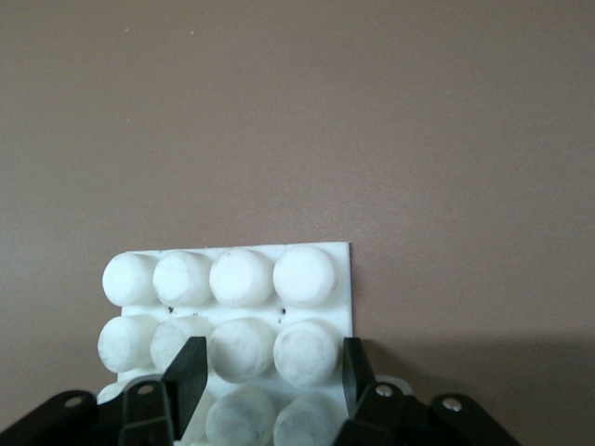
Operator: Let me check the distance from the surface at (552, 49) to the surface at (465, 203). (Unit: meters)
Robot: approx 0.076 meters
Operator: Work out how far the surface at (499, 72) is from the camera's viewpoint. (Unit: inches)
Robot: Approximately 6.3 inches.
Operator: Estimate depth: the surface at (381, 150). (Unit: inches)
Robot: Somewhere near 6.7 inches.
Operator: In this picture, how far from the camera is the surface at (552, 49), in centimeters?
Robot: Somewhere near 15.4 centimeters.
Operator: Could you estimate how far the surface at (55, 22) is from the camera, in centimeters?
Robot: 26.8 centimeters or so.
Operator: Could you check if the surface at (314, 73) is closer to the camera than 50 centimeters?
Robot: yes
